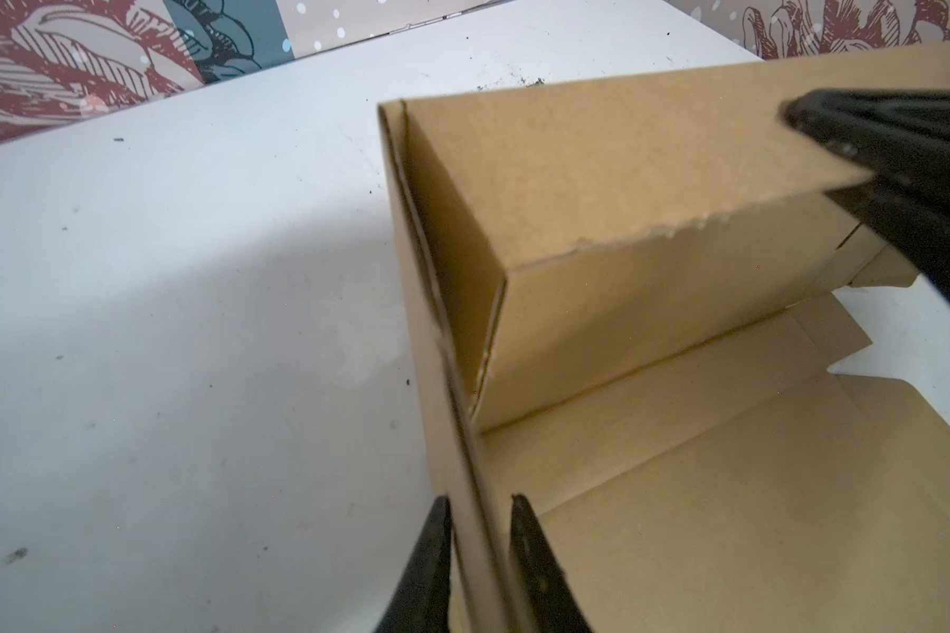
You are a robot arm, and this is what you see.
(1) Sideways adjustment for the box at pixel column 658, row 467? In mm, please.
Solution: 103 mm right, approximately.
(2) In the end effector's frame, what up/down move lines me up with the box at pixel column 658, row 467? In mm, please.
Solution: Move the gripper 76 mm down.
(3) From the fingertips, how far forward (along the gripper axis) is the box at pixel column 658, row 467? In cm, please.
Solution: About 8 cm, forward only.
